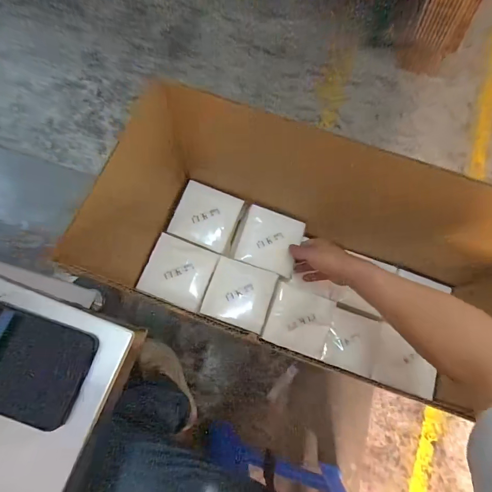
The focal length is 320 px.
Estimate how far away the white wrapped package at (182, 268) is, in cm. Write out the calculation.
Endpoints: (147, 261), (207, 286)
True span ≈ 12.0 cm
Apparent span = √((207 - 147)² + (286 - 261)²) = 65 px
Distance from the camera = focal length · true span / apparent span = 320 · 12.0 / 65 = 59.1 cm
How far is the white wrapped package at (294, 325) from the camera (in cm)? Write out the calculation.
Endpoints: (270, 309), (329, 329)
True span ≈ 11.6 cm
Apparent span = √((329 - 270)² + (329 - 309)²) = 62 px
Distance from the camera = focal length · true span / apparent span = 320 · 11.6 / 62 = 59.9 cm
